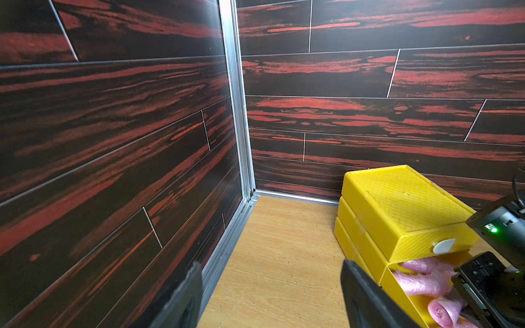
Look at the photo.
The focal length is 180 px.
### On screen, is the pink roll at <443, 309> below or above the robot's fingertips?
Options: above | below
below

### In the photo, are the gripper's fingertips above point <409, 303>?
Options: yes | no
yes

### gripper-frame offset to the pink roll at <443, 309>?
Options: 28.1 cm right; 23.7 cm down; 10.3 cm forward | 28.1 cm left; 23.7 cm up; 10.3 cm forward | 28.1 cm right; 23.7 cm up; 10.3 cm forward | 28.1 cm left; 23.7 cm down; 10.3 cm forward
28.1 cm right; 23.7 cm down; 10.3 cm forward

